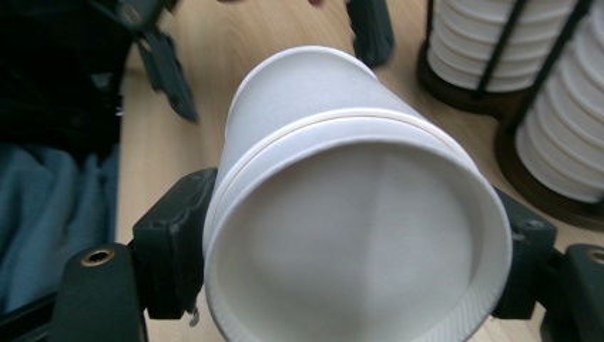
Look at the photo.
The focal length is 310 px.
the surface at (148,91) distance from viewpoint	32.3 centimetres.
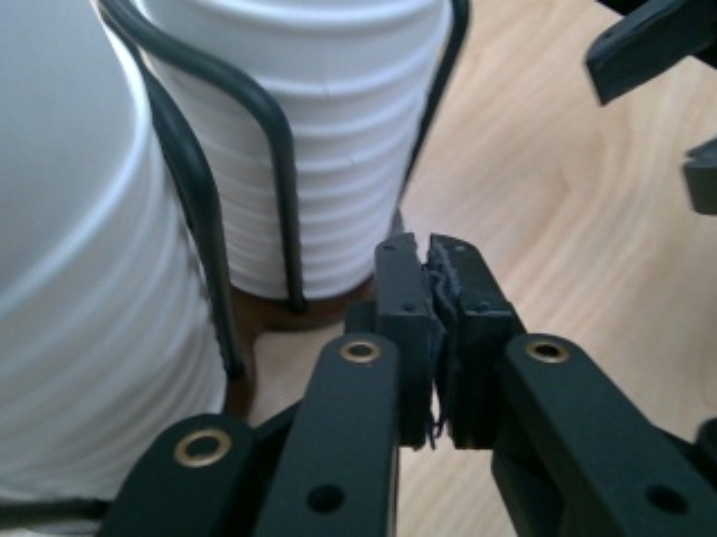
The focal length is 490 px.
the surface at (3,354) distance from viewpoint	7.2 centimetres.
